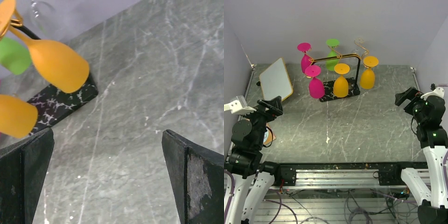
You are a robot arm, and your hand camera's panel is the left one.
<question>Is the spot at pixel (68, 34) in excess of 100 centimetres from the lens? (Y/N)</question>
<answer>N</answer>
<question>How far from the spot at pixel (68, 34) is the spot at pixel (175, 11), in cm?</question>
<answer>36.4 centimetres</answer>
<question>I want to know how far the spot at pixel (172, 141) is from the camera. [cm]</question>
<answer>12.5 centimetres</answer>
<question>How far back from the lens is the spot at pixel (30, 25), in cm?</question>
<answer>59.6 centimetres</answer>
